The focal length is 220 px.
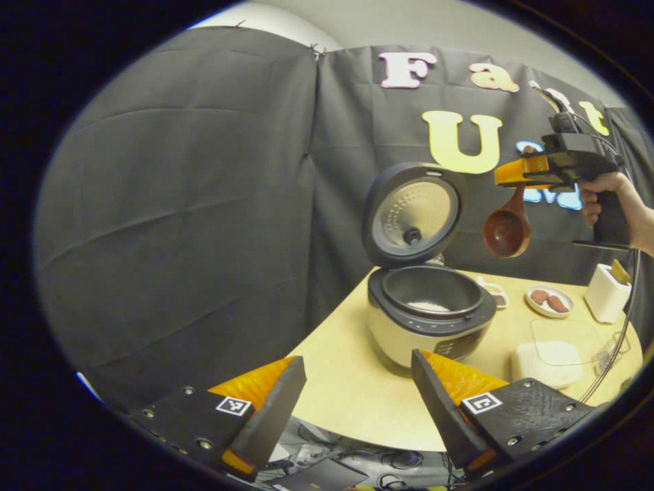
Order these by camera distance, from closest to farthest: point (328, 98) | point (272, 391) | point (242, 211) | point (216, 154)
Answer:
point (272, 391) < point (216, 154) < point (242, 211) < point (328, 98)

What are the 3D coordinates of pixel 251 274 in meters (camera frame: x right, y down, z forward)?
(-0.305, 0.129, 0.834)

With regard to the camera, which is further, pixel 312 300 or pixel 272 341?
pixel 312 300

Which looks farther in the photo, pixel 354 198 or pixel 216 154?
pixel 354 198

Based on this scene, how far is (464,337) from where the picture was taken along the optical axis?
0.302 m

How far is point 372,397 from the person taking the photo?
32.2cm

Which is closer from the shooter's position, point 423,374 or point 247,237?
point 423,374

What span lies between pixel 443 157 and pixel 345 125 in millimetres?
479

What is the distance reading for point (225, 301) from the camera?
74.7cm

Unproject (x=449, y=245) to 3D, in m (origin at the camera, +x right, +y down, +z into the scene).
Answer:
(0.549, -0.001, 0.866)

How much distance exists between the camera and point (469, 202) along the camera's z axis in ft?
2.511

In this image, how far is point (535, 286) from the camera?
1.767 ft

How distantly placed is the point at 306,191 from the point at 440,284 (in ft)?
2.481

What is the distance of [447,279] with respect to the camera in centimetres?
48.0

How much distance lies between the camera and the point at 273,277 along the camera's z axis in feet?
3.019

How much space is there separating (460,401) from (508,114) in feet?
3.694

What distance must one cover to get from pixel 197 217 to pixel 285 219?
0.396 metres

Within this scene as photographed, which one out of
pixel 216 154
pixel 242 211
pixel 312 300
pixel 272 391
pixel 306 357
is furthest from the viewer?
pixel 312 300

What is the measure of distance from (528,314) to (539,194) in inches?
23.73

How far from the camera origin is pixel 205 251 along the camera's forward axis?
2.199 feet

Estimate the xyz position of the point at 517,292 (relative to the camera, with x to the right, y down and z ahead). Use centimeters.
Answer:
(71.4, 20.0, 57.3)

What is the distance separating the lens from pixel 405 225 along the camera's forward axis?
0.488 m

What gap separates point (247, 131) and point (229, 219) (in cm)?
39.3
